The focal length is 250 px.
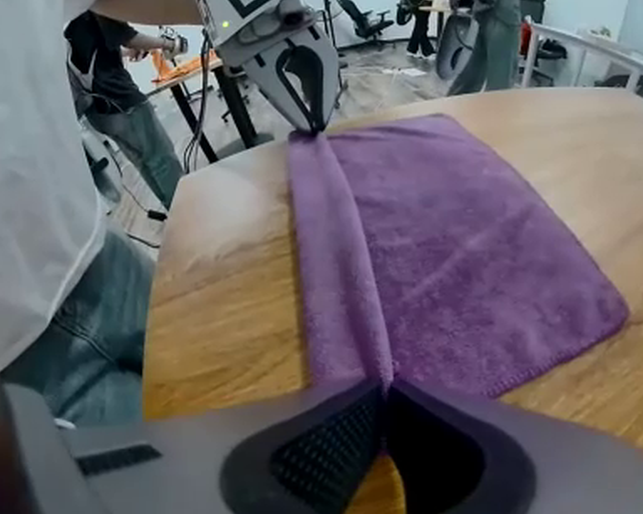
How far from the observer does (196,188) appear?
0.979 ft

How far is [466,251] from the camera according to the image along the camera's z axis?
0.480 feet

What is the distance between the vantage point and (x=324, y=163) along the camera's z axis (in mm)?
245

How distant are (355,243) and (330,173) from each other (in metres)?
0.09

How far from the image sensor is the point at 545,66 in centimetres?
181.4

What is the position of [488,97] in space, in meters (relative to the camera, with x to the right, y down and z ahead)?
(0.238, -0.248, 0.285)

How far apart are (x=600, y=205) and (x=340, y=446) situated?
26.6cm

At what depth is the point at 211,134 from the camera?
8.462ft

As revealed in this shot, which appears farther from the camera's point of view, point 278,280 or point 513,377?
point 278,280

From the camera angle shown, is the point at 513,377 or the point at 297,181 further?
the point at 297,181

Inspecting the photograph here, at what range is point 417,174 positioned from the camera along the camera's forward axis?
206 mm

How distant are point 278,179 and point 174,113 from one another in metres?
4.74

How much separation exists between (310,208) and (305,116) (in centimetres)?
12.2

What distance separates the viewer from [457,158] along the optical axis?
8.18 inches

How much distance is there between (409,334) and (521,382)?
0.217 ft

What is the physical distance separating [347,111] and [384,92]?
52.6 cm

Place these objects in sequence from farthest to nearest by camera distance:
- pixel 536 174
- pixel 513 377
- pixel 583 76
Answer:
pixel 583 76 → pixel 536 174 → pixel 513 377

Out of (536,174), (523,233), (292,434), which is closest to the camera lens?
(292,434)

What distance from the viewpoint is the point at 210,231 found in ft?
0.78

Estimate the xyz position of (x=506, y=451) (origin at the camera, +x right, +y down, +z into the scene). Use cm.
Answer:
(4.4, 5.2, 4.3)

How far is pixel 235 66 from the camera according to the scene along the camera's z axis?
21.9 centimetres

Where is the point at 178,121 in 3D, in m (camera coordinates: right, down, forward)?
(-2.141, -1.890, 3.324)
